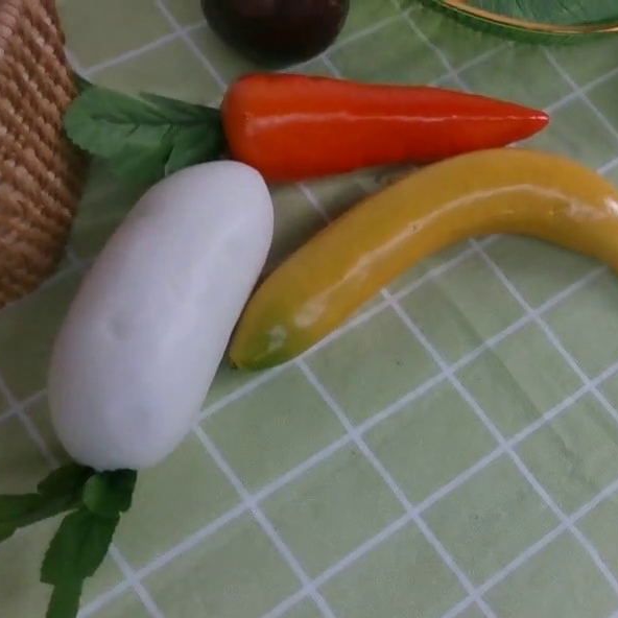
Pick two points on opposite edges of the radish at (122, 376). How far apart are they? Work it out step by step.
Real span: about 14.4 cm
Edges: (36, 521), (249, 167)
Span in the image = sqrt((249 - 36)^2 + (521 - 167)^2) = 413 px
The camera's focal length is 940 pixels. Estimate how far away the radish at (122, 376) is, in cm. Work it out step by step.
Distance from the camera = focal length * real span / span in the image = 940 * 14.4 / 413 = 32.8 cm
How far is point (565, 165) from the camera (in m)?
0.40
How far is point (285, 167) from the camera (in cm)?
37.8
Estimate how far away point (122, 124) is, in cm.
34.2
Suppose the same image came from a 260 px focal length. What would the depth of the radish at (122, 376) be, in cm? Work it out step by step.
Distance from the camera = focal length * real span / span in the image = 260 * 14.4 / 413 = 9.1 cm
